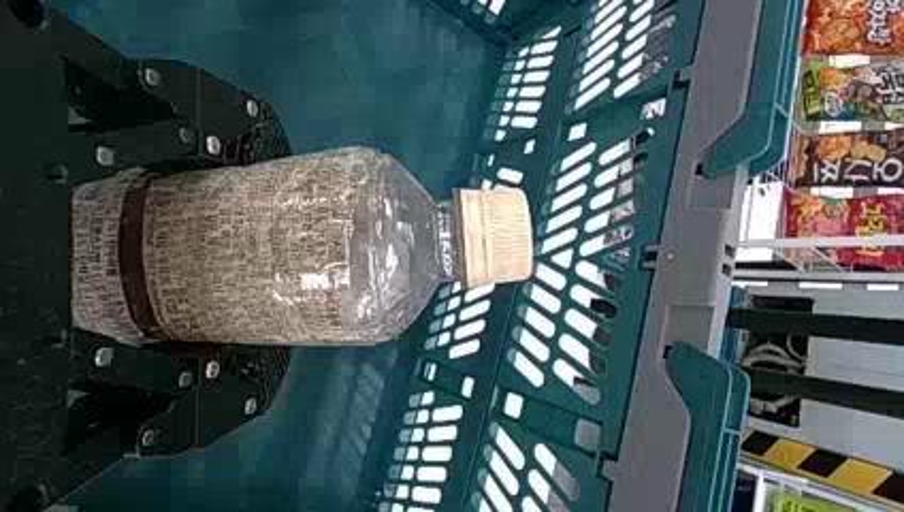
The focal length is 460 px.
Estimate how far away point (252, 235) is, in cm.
13.6
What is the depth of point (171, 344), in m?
0.154
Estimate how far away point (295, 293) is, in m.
0.133
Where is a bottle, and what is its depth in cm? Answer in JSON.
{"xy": [303, 248], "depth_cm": 13.1}
